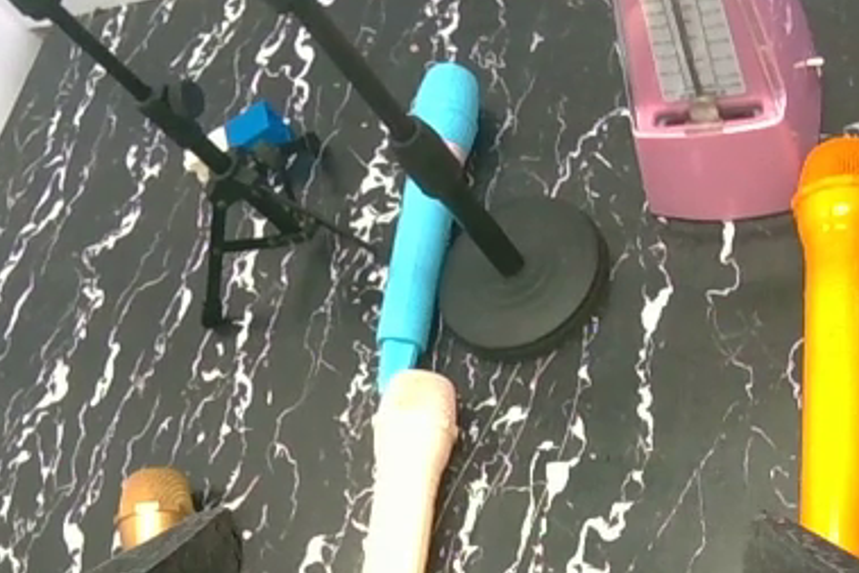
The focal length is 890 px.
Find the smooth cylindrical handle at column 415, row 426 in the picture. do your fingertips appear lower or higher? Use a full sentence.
In the picture, the fingertips appear lower than the smooth cylindrical handle at column 415, row 426.

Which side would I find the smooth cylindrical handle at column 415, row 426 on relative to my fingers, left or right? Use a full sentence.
Compared with the jaws, the smooth cylindrical handle at column 415, row 426 is off to the left.

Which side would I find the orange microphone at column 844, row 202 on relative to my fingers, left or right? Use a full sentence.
Compared with the jaws, the orange microphone at column 844, row 202 is off to the right.

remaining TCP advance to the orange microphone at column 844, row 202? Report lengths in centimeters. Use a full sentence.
Counting only the direction the gripper points, the orange microphone at column 844, row 202 is ahead of the jaw tips by 27.8 centimeters.

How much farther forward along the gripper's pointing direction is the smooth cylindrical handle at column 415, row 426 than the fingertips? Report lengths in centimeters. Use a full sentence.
Along the gripper's pointing direction, the smooth cylindrical handle at column 415, row 426 lies ahead of the fingertips by 23.3 centimeters.

